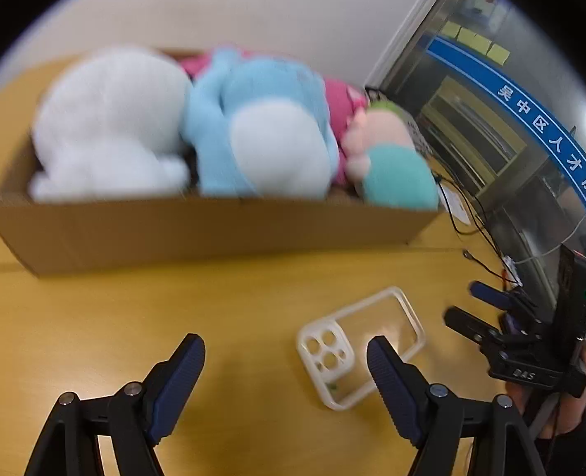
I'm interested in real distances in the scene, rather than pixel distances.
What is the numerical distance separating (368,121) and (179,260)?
0.261m

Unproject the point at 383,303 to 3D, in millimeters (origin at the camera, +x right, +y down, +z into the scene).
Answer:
(100, 70, 263)

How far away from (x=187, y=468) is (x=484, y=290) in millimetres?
310

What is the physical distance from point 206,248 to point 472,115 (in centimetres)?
93.1

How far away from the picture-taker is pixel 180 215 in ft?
0.499

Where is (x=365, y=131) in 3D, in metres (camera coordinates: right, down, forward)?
(0.085, -0.128, 0.279)

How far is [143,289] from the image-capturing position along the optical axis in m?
0.169

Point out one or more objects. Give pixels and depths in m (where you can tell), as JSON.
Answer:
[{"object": "teal-and-peach plush", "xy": [391, 164], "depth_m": 0.254}, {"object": "cardboard box", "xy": [209, 238], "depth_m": 0.186}, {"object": "white plush", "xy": [110, 118]}, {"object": "blue plush", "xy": [259, 127], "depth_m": 0.181}, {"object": "clear phone case", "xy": [362, 346]}]

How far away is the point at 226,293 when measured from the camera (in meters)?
0.198

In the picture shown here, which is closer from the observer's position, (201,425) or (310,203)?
(201,425)

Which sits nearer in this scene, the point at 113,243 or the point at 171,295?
the point at 113,243

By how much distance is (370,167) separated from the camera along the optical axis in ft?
0.859

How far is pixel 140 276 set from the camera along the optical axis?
0.174 m

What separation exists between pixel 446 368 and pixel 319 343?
183mm

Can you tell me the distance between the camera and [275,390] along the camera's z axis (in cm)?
16.4

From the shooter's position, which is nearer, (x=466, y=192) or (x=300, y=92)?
(x=300, y=92)

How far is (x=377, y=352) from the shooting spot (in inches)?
3.90

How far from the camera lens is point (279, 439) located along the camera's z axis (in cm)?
14.0
